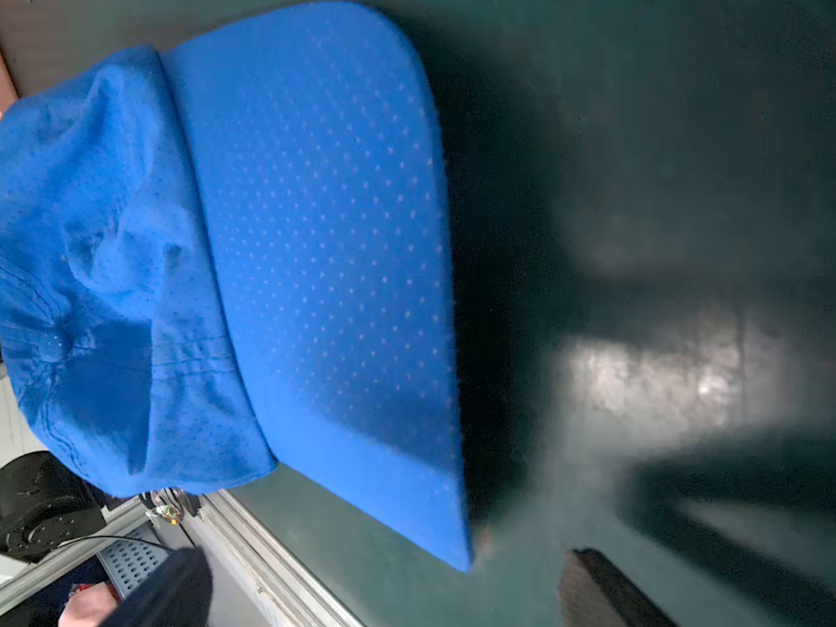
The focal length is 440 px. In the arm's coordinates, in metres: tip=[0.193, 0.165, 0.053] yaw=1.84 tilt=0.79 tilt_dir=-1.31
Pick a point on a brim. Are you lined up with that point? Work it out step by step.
Brim: at (326, 269)
Spot straight below the gripper: (455, 503)
Offset right in the image ≈ -0.046 m
Offset up in the image ≈ 0.048 m
Image right, in the arm's axes = (cos(yaw), sin(yaw)) = (cos(1.84), sin(1.84)) = (-0.266, 0.964)
Image up, in the arm's axes = (-sin(yaw), cos(yaw)) = (-0.964, -0.266)
Move = offset right * image right + offset up * image up = -0.046 * (-0.266, 0.964) + 0.048 * (-0.964, -0.266) = (-0.034, -0.057) m
New position = tip + move = (0.193, 0.165) + (-0.034, -0.057) = (0.159, 0.108) m
Length of the move = sqrt((-0.034)^2 + (-0.057)^2) = 0.066 m
Lined up (within 0.02 m)? 0.066 >= 0.02, so no
